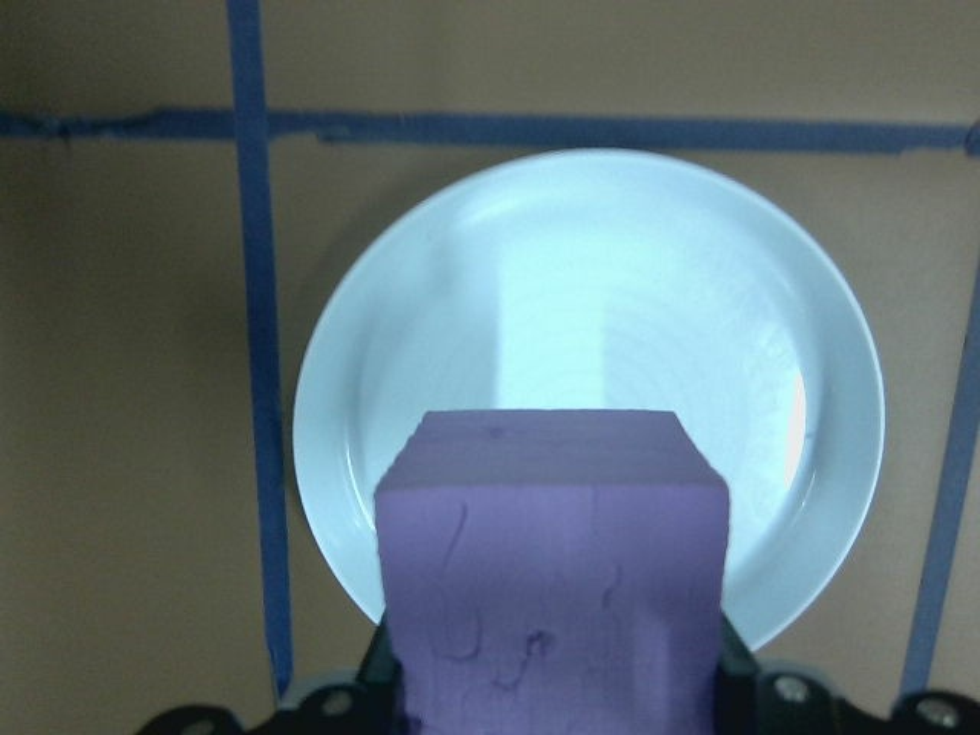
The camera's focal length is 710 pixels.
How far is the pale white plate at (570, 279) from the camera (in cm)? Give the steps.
Physical size: about 19.7 cm
Edge pixels: (300, 372), (882, 412)
Size in pixels = sqrt((882 - 300)^2 + (412 - 372)^2) = 583 px
Depth = focal length * physical size / size in pixels = 710 * 19.7 / 583 = 24.0 cm
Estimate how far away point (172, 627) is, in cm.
27.0
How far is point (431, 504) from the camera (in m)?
0.116
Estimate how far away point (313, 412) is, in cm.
23.8
